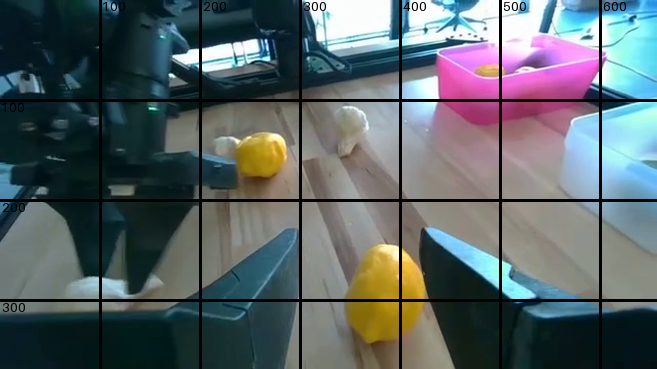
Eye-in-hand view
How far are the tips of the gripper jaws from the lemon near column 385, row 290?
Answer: Looks like 109 mm.
